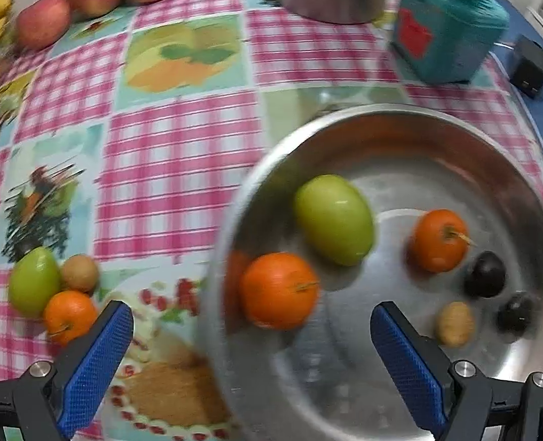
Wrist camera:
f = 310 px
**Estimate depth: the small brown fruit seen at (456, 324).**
14.7 cm.

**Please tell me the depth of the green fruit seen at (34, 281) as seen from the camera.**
14.6 cm.

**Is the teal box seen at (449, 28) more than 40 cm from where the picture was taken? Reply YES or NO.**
NO.

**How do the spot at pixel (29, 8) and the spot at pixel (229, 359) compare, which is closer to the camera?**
The spot at pixel (229, 359).

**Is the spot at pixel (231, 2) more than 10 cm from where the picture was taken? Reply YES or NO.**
YES.

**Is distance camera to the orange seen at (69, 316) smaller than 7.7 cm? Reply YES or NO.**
NO.

